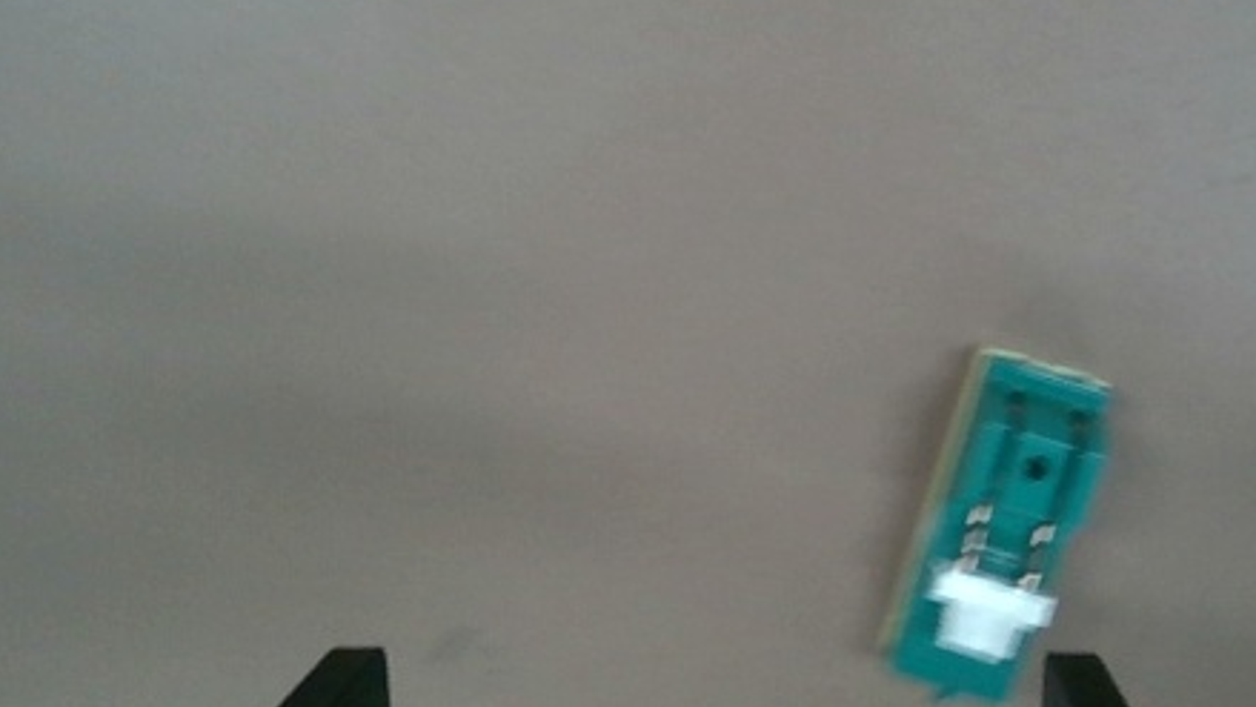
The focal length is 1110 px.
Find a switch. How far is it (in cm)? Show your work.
Location: (1005, 519)
Opposite edges: (939, 694), (1052, 366)
Size in the image = sqrt((1052 - 939)^2 + (694 - 366)^2) = 347 px
Physical size ≈ 12.1 cm
Depth = focal length * physical size / size in the image = 1110 * 12.1 / 347 = 38.7 cm
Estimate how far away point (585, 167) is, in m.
0.405
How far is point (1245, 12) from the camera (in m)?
0.389
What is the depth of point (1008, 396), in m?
0.375
